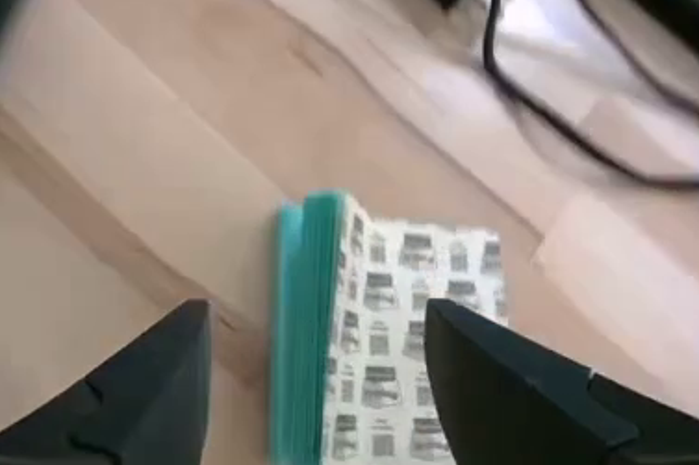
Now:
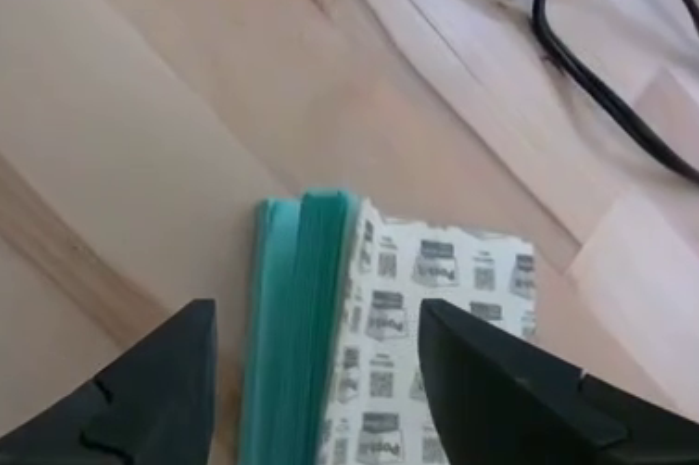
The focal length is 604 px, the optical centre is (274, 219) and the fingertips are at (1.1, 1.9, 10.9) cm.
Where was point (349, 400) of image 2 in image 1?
[352, 352]
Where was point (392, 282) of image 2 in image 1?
[382, 266]
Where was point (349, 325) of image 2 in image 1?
[347, 293]
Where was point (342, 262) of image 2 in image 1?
[336, 244]
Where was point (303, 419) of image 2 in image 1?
[316, 366]
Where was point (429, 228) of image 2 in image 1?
[410, 225]
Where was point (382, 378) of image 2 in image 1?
[380, 339]
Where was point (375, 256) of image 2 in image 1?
[366, 246]
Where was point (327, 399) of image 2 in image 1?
[331, 351]
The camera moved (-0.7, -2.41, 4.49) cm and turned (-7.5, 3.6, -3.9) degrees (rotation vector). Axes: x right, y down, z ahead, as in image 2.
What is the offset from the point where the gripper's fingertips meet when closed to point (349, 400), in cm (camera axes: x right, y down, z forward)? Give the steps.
Match in image 1: (352, 352)
Lens distortion: small
Corrected for the turn = (352, 352) rotated by (7.5, -3.6, 3.9) degrees = (306, 274)
Disparity in y = 274 - 400 = -126 px
Pixels from centre = 274 - 219 = 55 px
Depth = (focal length * move down - pixels from centre * move ahead) / disparity = (604 * (-2.41) - 55 * 4.49) / (-126) = (-1455.64 - 246.95) / (-126) = -1702.59 / (-126) = 13.5 cm
Right of the camera = (x - centre x) * depth / focal length = (349 - 274) * 13.5 / 604 = 1.7 cm
Down from the camera = (y - centre y) * depth / focal length = (400 - 219) * 13.5 / 604 = 4.0 cm
Offset = (right, down, depth) - fingertips = (1.7, 4.0, 13.5) - (1.1, 1.9, 10.9) = (0.6, 2.1, 2.6) cm
Between the fingers? no
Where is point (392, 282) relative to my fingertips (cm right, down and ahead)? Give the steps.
Match in image 1: (382, 266)
Lens distortion: small
Corrected for the turn = (382, 266) rotated by (7.5, -3.6, 3.9) degrees = (342, 193)
Disparity in y = 193 - 282 = -89 px
Pixels from centre = 193 - 219 = -26 px
Depth = (focal length * move down - pixels from centre * move ahead) / disparity = (604 * (-2.41) - (-26) * 4.49) / (-89) = (-1455.64 - (-116.74)) / (-89) = -1338.9 / (-89) = 15.0 cm
Right of the camera = (x - centre x) * depth / focal length = (392 - 274) * 15.0 / 604 = 2.9 cm
Down from the camera = (y - centre y) * depth / focal length = (282 - 219) * 15.0 / 604 = 1.6 cm
Offset = (right, down, depth) - fingertips = (2.9, 1.6, 15.0) - (1.1, 1.9, 10.9) = (1.8, -0.3, 4.1) cm
Between the fingers? no
